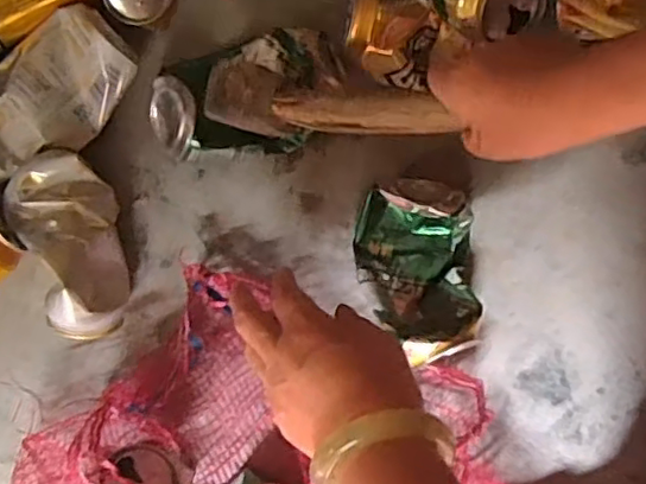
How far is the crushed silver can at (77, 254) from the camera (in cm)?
52.1
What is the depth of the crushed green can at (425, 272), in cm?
53.0
